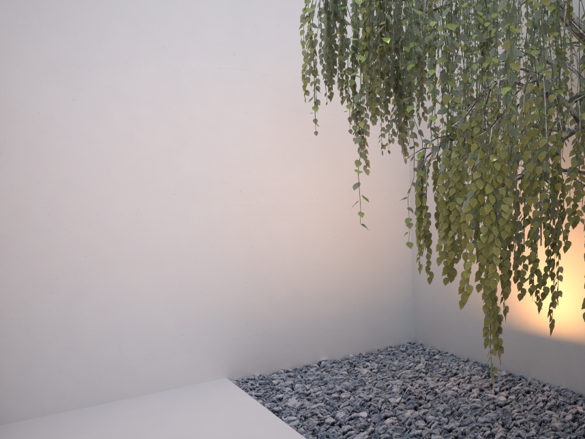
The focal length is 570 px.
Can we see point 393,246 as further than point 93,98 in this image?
Yes

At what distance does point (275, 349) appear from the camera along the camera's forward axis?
408cm

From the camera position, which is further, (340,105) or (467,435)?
(340,105)

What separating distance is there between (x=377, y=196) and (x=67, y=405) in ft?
7.67

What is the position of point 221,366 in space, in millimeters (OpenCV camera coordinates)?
(-434, 959, 3944)

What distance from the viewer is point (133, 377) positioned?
12.3 ft

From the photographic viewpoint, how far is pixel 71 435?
127 inches

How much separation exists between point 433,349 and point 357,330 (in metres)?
0.60

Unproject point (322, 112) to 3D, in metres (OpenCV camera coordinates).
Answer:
(0.20, -0.76, 4.20)

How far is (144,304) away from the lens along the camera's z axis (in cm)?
378

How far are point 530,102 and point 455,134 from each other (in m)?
0.53

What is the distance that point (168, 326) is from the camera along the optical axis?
12.6 ft

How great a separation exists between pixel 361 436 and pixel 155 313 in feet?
5.33

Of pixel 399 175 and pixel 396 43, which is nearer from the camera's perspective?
pixel 396 43

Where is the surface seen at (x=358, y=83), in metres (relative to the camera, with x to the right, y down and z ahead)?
(0.46, -1.00, 4.31)

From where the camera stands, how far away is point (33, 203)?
3.58 metres

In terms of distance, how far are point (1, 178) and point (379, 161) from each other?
2.30 m

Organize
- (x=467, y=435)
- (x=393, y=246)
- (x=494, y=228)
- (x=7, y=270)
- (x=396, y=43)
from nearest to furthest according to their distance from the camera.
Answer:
(x=494, y=228) < (x=396, y=43) < (x=467, y=435) < (x=7, y=270) < (x=393, y=246)

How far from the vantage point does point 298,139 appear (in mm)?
4135

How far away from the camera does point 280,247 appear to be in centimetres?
409

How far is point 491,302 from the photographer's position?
1.42m

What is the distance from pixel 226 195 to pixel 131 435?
1531 millimetres

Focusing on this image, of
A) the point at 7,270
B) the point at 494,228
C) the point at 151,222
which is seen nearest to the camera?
the point at 494,228
